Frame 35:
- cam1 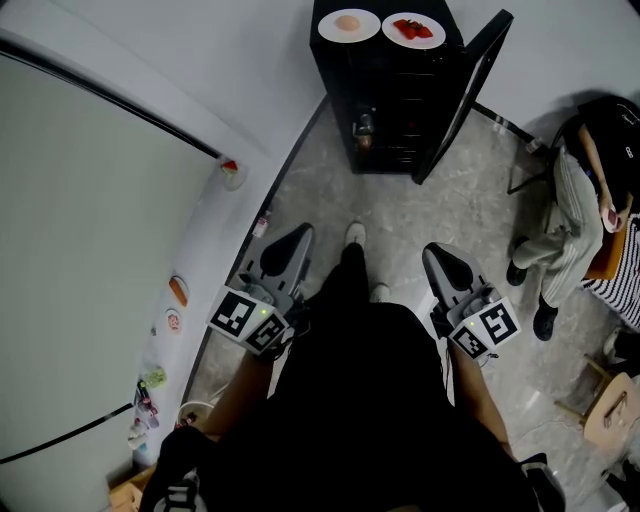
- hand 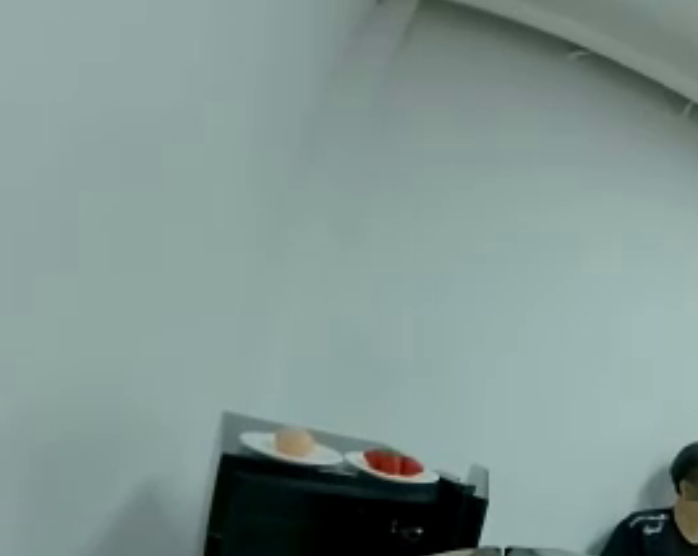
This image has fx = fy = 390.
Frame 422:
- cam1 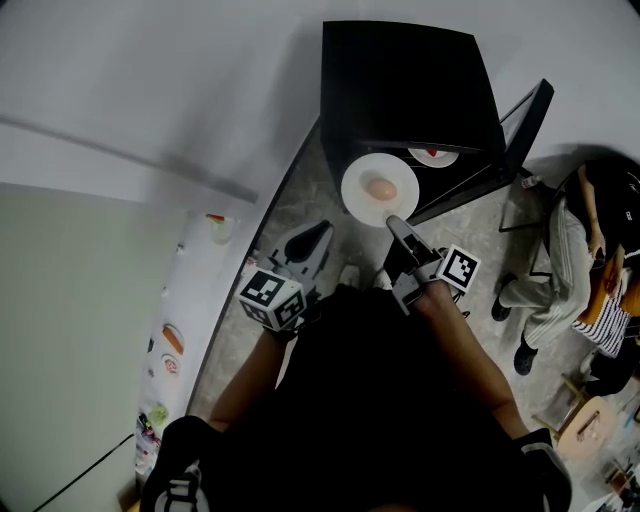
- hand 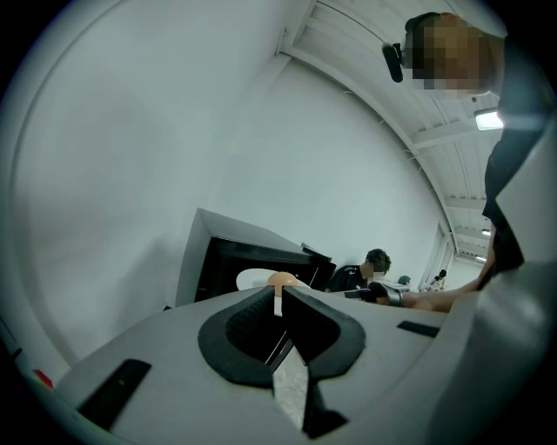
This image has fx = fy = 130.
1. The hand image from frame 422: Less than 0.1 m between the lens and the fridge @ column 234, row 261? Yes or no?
no
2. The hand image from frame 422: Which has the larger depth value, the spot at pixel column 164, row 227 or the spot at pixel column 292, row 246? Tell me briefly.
I'd go with the spot at pixel column 164, row 227.
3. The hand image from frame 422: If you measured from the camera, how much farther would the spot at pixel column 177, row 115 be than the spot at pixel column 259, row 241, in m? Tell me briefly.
0.3 m farther.
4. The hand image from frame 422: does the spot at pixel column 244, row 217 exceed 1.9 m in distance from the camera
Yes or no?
no
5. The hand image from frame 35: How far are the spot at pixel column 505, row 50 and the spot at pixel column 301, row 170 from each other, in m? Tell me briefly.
1.0 m
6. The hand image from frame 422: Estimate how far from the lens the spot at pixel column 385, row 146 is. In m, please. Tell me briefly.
1.2 m.
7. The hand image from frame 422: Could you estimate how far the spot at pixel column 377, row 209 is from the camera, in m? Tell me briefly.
The camera is 1.2 m from the spot at pixel column 377, row 209.
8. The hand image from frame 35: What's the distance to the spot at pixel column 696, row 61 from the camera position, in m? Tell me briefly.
1.2 m.
